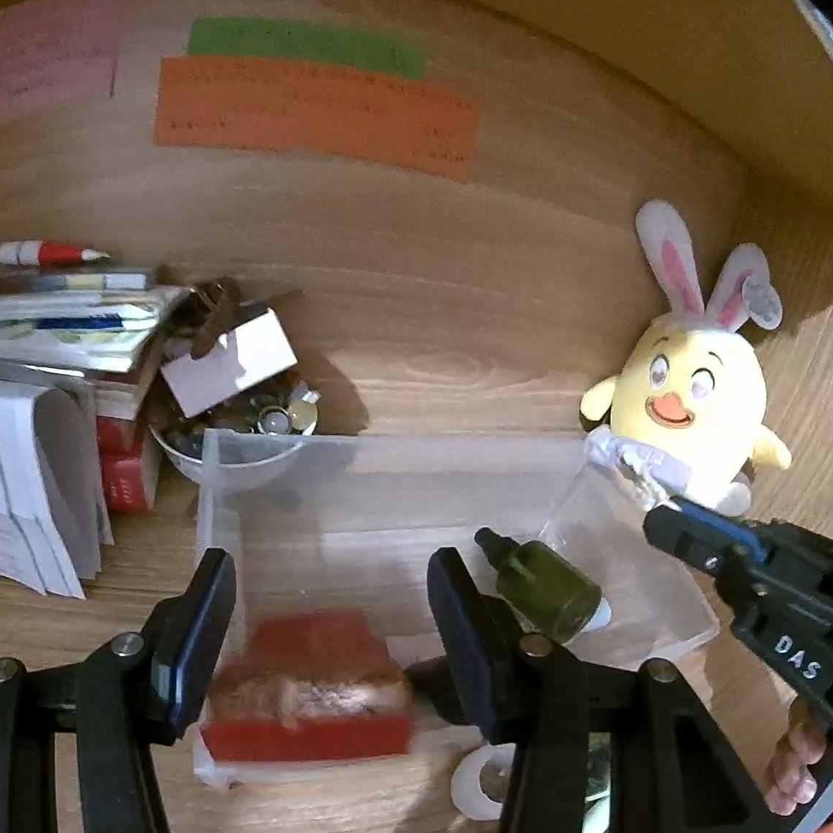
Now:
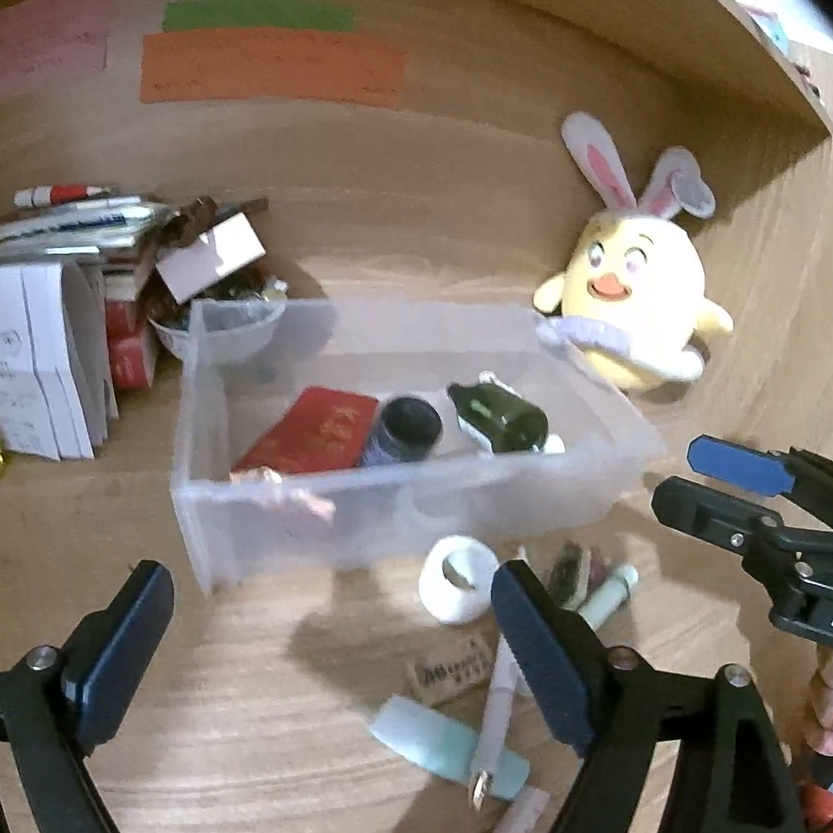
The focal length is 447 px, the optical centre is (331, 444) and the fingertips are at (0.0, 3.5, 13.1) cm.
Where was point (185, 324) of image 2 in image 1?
[196, 449]
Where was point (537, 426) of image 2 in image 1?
[589, 608]
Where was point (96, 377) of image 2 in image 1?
[86, 503]
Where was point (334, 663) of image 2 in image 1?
out of view
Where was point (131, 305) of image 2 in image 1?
[128, 423]
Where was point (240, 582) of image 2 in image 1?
[259, 778]
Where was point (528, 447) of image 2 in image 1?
[574, 624]
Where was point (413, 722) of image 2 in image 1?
out of view
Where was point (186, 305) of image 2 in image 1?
[197, 421]
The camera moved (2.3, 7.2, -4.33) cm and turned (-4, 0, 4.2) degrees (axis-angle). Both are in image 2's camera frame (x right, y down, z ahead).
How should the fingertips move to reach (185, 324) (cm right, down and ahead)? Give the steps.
Match in image 1: (196, 449)
Lens distortion: too large to triangulate
Depth by eye ≈ 29.2 cm
Right of the camera ≈ -10.2 cm
Down from the camera ≈ -8.3 cm
From the fingertips = (right, down, depth) - fingertips = (-10.2, -8.3, 29.2) - (0.0, 3.5, 13.1) = (-10.2, -11.8, 16.1) cm
Between the fingers? no
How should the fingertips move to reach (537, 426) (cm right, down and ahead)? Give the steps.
Match in image 1: (589, 608)
Lens distortion: too large to triangulate
Depth by eye ≈ 25.0 cm
Right of the camera ≈ 12.4 cm
Down from the camera ≈ -1.1 cm
From the fingertips = (right, down, depth) - fingertips = (12.4, -1.1, 25.0) - (0.0, 3.5, 13.1) = (12.4, -4.6, 11.9) cm
Between the fingers? no
